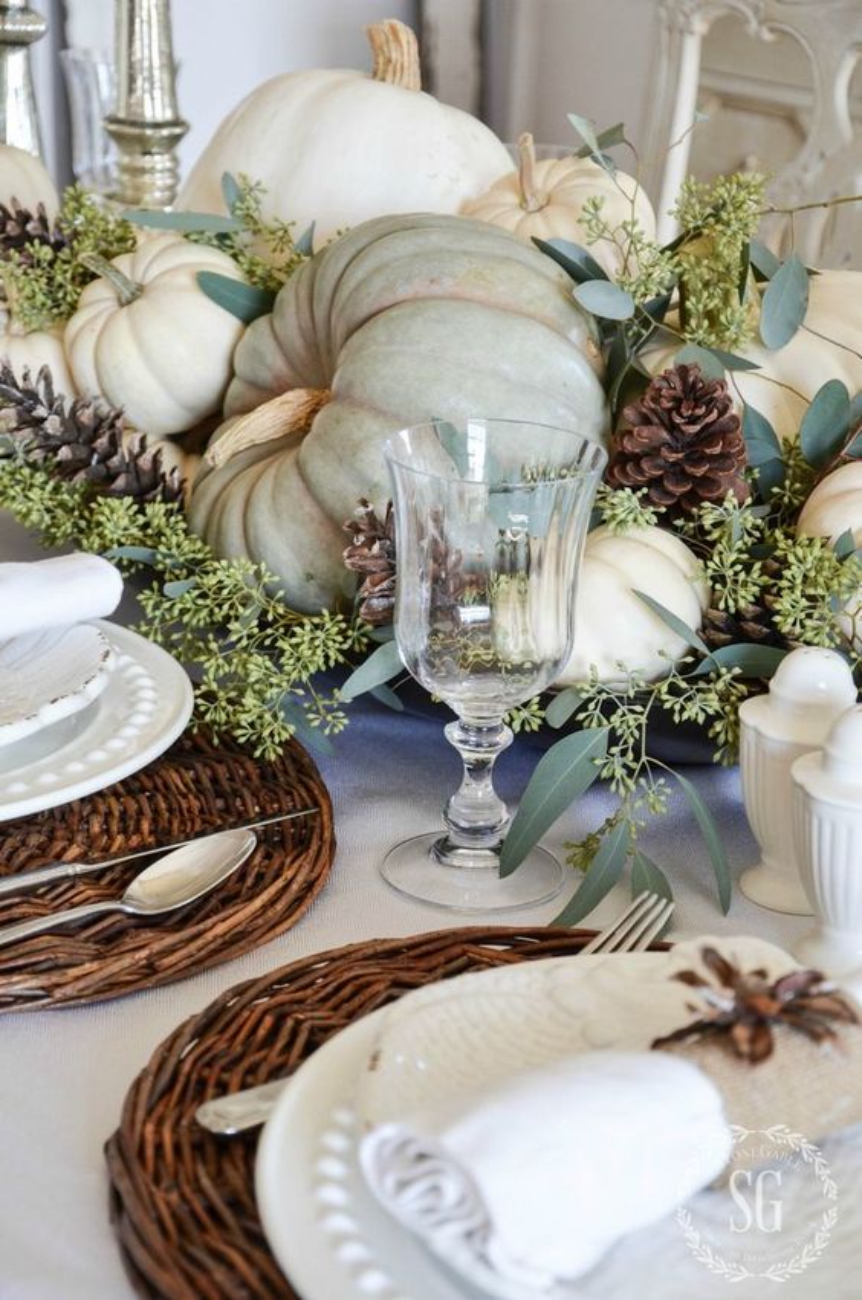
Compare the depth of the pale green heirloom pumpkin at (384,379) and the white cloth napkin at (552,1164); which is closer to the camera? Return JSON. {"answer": "white cloth napkin"}
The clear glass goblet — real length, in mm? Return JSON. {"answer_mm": 170}
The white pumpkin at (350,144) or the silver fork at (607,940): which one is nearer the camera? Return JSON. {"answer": "silver fork"}
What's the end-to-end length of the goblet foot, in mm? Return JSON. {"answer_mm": 65}
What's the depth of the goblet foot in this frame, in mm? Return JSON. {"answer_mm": 844}
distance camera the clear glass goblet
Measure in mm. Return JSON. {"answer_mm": 818}
